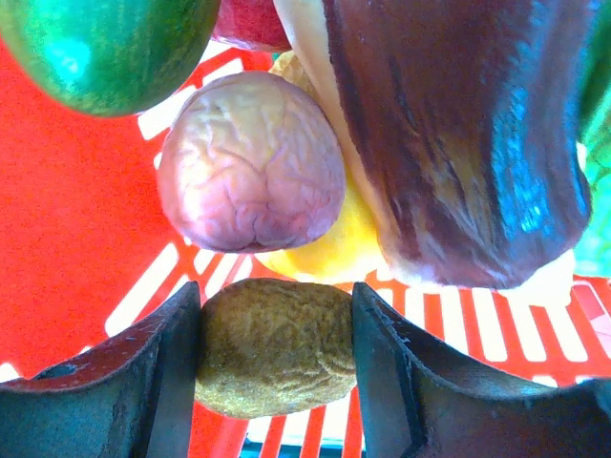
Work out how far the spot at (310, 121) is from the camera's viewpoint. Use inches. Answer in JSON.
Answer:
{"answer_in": 5.0}
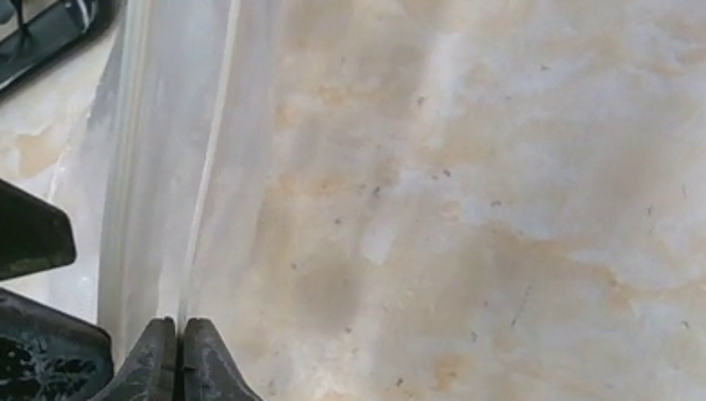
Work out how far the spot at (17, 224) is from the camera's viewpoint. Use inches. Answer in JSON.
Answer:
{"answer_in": 5.6}
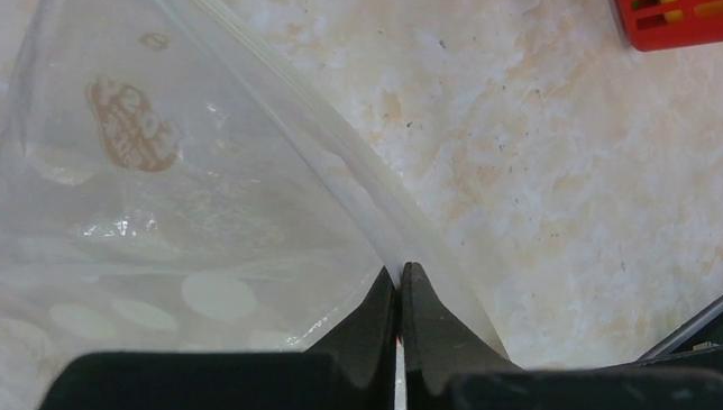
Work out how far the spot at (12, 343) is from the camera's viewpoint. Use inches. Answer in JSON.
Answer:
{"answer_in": 10.1}
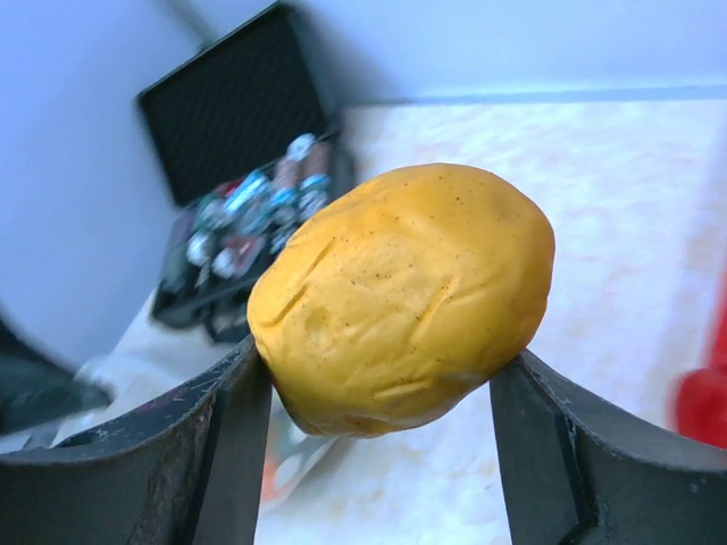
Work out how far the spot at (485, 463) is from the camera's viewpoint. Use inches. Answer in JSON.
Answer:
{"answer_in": 16.6}
